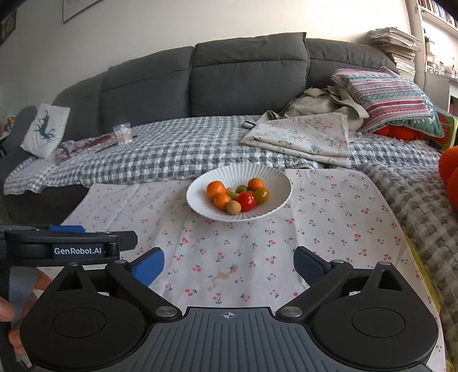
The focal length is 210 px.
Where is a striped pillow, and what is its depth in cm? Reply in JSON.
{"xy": [388, 97], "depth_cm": 50.3}
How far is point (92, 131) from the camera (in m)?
1.09
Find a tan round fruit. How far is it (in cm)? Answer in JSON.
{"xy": [232, 207], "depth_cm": 39.0}
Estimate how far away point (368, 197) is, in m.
0.38
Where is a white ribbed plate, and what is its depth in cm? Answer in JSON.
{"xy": [234, 174], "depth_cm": 51.3}
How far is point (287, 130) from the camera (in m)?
0.65
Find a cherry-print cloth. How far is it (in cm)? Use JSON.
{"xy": [336, 213], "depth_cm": 38.0}
